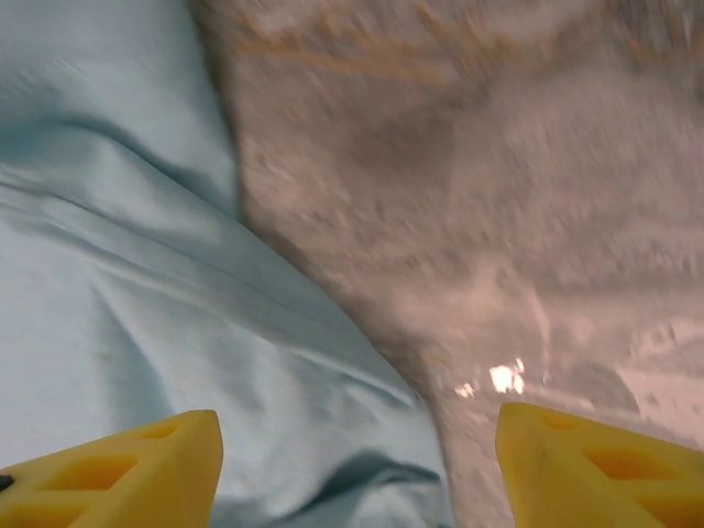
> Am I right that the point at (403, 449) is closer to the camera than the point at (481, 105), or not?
nope
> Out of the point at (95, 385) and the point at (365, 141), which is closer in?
Pretty sure it's the point at (365, 141).
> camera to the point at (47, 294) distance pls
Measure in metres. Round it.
It's roughly 0.13 m from the lens.
